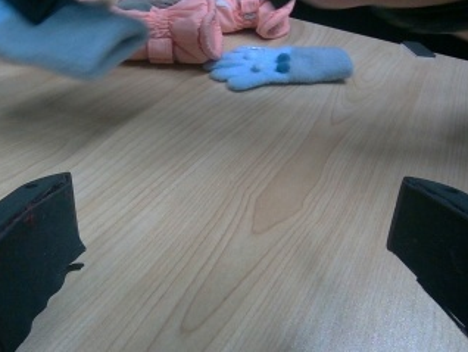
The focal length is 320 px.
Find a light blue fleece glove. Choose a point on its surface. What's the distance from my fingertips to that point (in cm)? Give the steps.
Where the fingertips would meet: at (230, 196), depth ≈ 11.4 cm
Light blue fleece glove: at (253, 67), depth ≈ 28.9 cm
Forward = object depth − fingertip depth = 28.9 − 11.4 = 17.5 cm
Right of the fingertips ≈ 3.6 cm
Down from the fingertips ≈ -10.6 cm
Straight-line distance = √(forward² + right² + down²) = √(17.5² + 3.6² + (-10.6)²) = 20.8 cm
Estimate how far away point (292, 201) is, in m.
0.178
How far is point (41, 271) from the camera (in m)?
0.076
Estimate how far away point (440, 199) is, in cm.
7.2
